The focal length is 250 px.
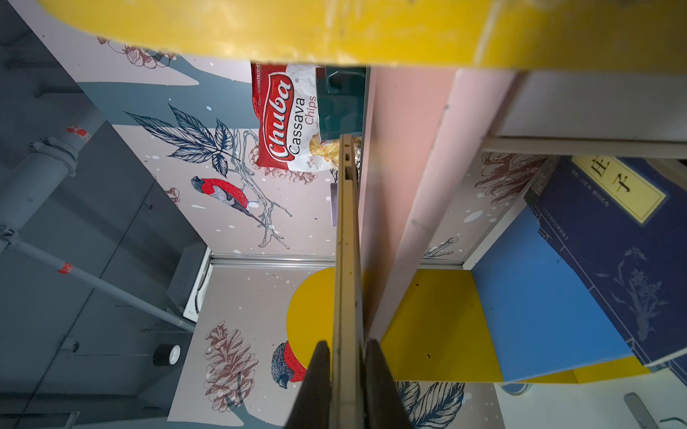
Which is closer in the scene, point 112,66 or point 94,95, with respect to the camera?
point 112,66

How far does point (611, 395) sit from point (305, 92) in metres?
0.663

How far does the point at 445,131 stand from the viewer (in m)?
0.061

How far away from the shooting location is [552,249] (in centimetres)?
34.2

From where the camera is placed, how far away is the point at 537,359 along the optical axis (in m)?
0.362

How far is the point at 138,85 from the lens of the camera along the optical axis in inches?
18.84

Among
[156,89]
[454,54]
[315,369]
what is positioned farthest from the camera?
[156,89]

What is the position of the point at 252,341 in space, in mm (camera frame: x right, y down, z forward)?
(-300, 390, 825)

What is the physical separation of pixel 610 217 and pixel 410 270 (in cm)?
26.9

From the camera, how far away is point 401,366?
0.449m

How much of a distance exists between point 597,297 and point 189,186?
2.674ft

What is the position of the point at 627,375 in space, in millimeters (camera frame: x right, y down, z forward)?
(419, 222, 363)

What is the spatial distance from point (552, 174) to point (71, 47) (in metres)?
0.772

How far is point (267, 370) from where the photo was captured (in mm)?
785

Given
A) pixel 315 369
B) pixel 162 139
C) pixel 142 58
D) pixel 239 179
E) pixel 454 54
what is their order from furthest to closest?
pixel 239 179 → pixel 162 139 → pixel 142 58 → pixel 315 369 → pixel 454 54

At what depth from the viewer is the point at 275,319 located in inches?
33.92

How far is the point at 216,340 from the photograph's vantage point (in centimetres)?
82.4

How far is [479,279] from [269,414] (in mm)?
683

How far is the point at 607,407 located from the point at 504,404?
0.989ft

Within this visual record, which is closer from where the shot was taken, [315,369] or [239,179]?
[315,369]

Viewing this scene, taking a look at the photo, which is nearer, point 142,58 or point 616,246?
point 616,246

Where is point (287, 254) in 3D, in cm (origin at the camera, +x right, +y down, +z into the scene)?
(-21.0, 14.1, 94.4)

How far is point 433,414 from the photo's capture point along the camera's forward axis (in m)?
0.720
